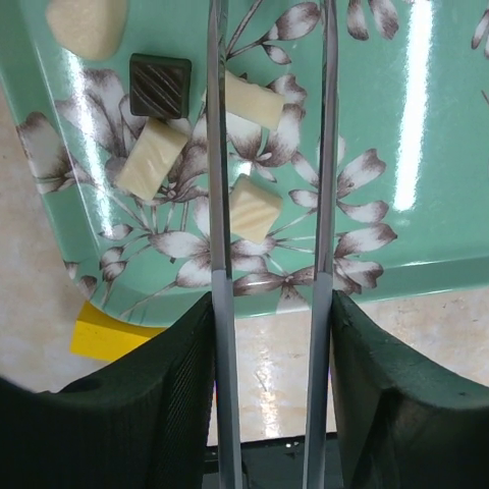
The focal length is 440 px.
Input: If you had to point to where the green floral tray at pixel (467,153) isn't, would you point left or right of centre?
Output: Left
Input: If an object sitting exactly at the photo's centre swapped places with the dark ridged square, which way would that object move, left or right?
Output: Left
Input: In the camera's view, which direction should the gripper travel to get farther from the dark ridged square, left or right?
Output: Right
